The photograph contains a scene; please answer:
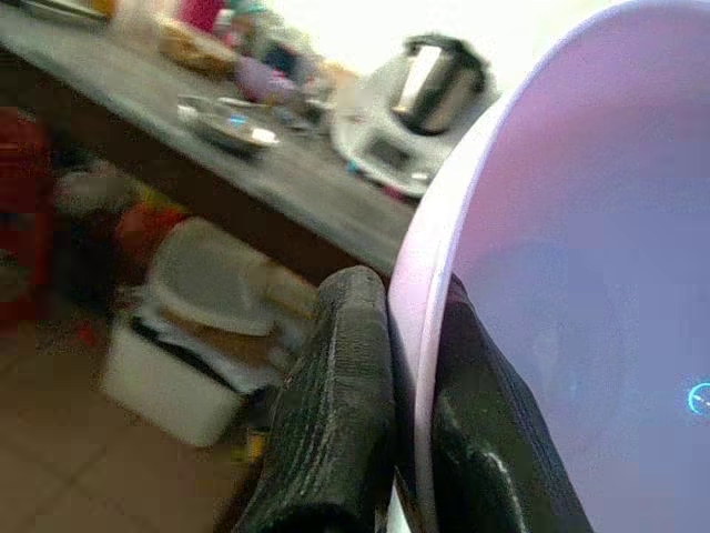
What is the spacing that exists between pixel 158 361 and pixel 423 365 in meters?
1.008

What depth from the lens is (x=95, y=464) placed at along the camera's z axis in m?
0.898

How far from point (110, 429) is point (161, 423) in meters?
0.104

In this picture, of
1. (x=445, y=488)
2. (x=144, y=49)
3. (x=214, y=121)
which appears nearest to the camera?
(x=445, y=488)

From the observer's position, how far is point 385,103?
0.966 meters

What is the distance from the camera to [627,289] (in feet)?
0.443

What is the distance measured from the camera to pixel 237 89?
1.022 m

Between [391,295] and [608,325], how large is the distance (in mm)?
85

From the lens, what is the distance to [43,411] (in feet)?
3.058

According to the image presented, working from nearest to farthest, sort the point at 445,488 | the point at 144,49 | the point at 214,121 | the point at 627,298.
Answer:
1. the point at 445,488
2. the point at 627,298
3. the point at 214,121
4. the point at 144,49

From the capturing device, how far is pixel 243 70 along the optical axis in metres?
1.016

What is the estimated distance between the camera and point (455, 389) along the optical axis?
0.197ft

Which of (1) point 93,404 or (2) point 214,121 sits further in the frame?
(1) point 93,404

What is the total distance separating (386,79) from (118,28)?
1.898 feet

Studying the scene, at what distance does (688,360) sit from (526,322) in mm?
59

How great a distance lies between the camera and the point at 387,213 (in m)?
0.833

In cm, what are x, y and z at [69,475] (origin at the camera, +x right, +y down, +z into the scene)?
(-55.2, 42.2, 86.6)

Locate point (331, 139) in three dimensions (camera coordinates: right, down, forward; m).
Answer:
(-0.055, -0.299, 1.118)

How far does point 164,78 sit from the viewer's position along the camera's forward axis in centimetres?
86.2

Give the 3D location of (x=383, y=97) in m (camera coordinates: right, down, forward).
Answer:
(0.065, -0.349, 0.964)

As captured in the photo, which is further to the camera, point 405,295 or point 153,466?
point 153,466

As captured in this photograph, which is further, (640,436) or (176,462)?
(176,462)

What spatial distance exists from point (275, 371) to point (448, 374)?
0.963 metres
